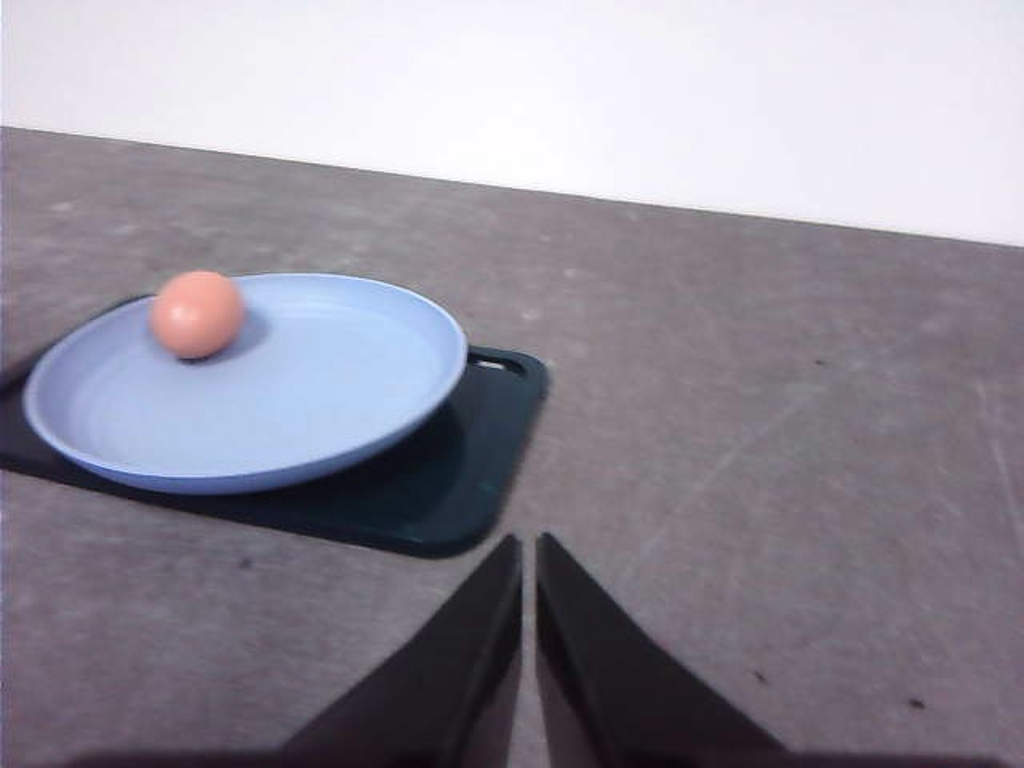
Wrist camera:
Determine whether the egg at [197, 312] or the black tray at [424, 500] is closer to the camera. the black tray
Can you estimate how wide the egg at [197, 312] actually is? 5.1 cm
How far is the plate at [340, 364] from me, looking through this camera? 39.8 cm
